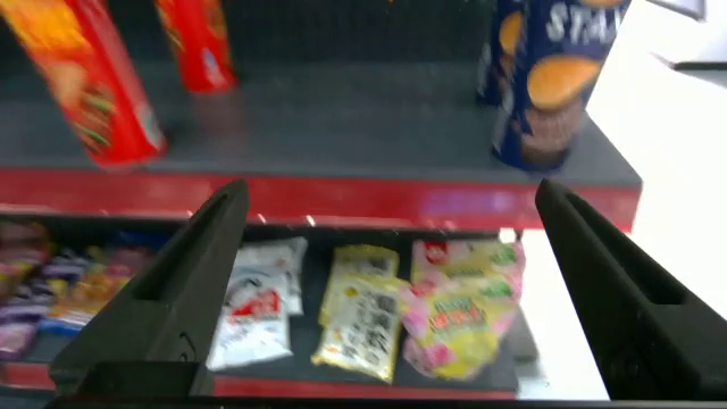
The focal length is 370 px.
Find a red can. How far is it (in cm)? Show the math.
Position in the image: (193, 17)
Edges: (171, 48), (226, 38)
Size in pixels = sqrt((226 - 171)**2 + (48 - 38)**2) = 56 px
Real size ~ 6.5 cm
Distance = focal length * real size / size in pixels = 370 * 6.5 / 56 = 42.9 cm
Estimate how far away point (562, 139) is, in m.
0.295
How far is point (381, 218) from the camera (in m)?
0.323
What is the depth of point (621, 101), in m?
2.437
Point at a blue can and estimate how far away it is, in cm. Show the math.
Position in the image: (569, 26)
Edges: (517, 62), (591, 91)
Size in pixels = sqrt((591 - 517)**2 + (91 - 62)**2) = 79 px
Real size ~ 5.7 cm
Distance = focal length * real size / size in pixels = 370 * 5.7 / 79 = 26.7 cm
